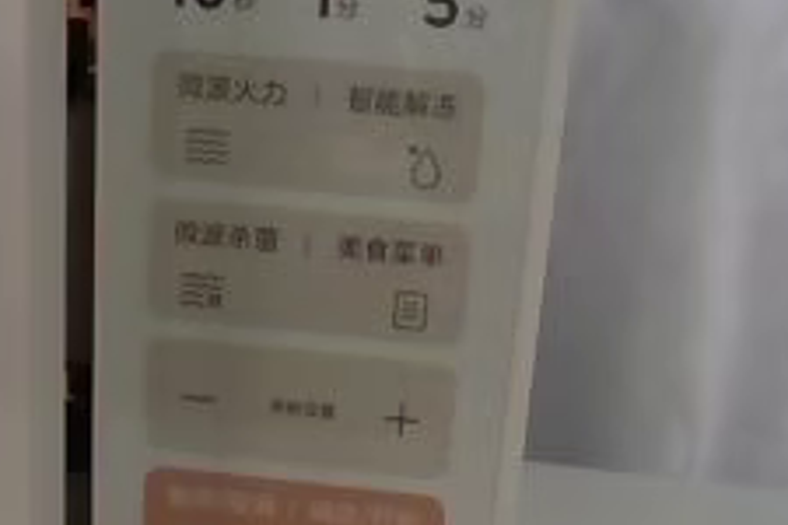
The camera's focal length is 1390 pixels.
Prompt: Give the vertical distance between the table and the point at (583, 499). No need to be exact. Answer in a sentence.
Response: It's 0.00 m up.

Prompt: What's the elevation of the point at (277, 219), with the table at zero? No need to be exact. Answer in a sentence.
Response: It's 0.15 m up.

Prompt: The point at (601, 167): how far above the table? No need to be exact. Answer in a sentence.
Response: Its height is 0.10 m.

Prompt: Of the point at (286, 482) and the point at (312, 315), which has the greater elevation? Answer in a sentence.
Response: The point at (312, 315) is higher.

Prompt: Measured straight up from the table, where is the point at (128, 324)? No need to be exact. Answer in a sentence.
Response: It's 0.13 m up.

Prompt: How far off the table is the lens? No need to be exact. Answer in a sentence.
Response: The camera is at 0.21 m.

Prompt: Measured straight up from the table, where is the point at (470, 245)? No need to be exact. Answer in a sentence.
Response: It's 0.15 m up.

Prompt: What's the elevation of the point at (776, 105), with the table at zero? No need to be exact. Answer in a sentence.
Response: It's 0.14 m up.

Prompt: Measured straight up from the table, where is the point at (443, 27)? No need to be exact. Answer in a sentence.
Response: It's 0.19 m up.

